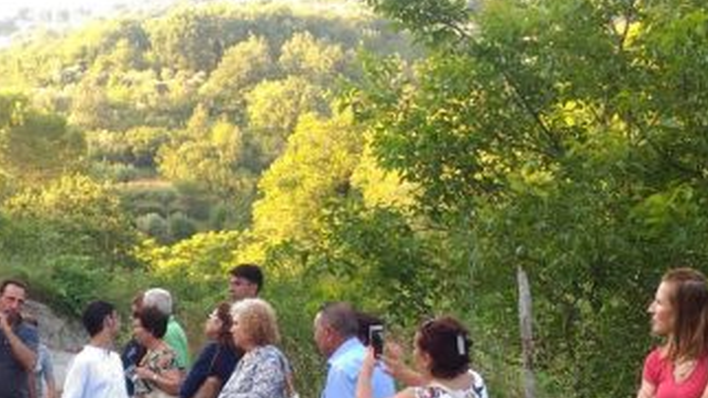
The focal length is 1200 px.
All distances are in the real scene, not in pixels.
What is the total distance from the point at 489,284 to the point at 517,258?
1.60 ft

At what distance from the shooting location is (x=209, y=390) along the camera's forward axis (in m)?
7.97

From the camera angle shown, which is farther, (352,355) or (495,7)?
(495,7)

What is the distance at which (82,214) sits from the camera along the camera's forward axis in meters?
44.7

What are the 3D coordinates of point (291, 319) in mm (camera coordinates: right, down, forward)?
(-596, 1150, 11414)

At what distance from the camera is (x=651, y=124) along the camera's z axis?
7337mm

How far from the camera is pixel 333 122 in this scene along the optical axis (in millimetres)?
50416

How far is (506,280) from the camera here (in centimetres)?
815

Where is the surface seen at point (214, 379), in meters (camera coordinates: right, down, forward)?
(-0.94, 1.21, 8.00)

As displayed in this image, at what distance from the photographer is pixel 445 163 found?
8.62 m

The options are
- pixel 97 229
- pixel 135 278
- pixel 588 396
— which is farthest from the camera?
pixel 97 229

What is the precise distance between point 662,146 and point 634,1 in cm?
172

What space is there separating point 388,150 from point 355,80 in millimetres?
1348

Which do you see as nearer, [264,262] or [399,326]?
[399,326]

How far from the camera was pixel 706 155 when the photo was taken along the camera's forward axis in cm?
723

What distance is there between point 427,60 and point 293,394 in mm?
2951

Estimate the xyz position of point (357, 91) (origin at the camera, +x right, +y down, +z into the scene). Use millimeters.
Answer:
(15, -803, 9201)

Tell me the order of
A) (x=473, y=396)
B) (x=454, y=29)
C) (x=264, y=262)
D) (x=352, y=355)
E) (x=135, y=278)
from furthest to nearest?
(x=135, y=278) > (x=264, y=262) > (x=454, y=29) > (x=352, y=355) > (x=473, y=396)

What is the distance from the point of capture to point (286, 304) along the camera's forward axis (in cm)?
1206

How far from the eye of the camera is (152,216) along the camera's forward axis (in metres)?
72.6

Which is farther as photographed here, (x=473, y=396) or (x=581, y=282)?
(x=581, y=282)

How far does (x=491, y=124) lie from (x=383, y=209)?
0.99 m

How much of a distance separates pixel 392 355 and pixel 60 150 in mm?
51227
